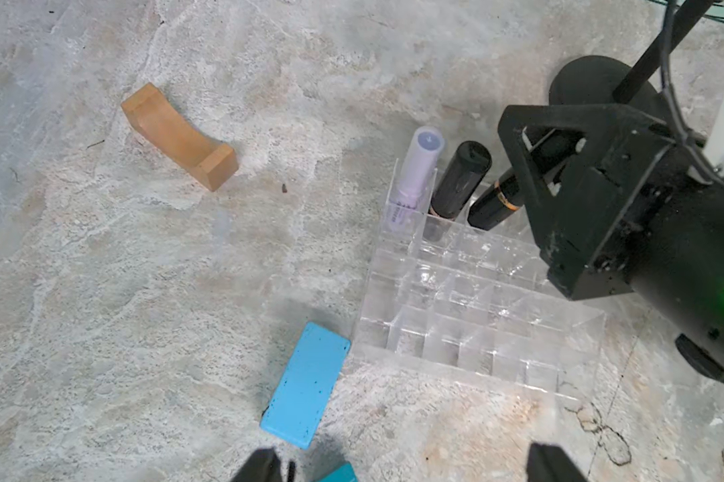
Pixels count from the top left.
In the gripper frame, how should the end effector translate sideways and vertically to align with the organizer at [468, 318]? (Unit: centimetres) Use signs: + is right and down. (4.2, 11.2)
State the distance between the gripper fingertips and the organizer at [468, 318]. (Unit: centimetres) 21.9
